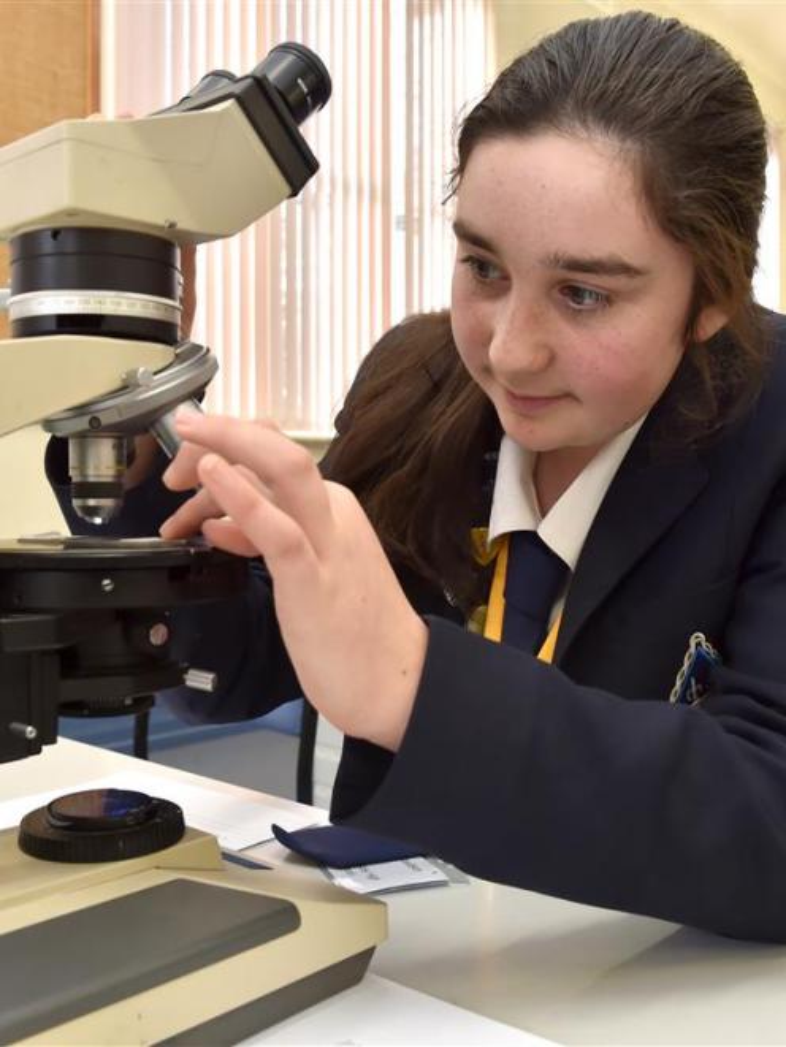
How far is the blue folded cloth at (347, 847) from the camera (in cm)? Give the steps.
Opposite edges: (284, 848), (413, 848)
Actual size ≈ 9.8 cm
Size in pixels = 413 - 284 = 129 px
Focal length ≈ 1050 px
Distance = focal length × actual size / size in pixels = 1050 × 9.8 / 129 = 79.8 cm
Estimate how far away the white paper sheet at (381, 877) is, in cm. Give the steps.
Opposite edges: (334, 884), (446, 870)
Actual size ≈ 8.2 cm
Size in pixels = √((446 - 334)² + (884 - 870)²) = 113 px
Distance = focal length × actual size / size in pixels = 1050 × 8.2 / 113 = 76.2 cm
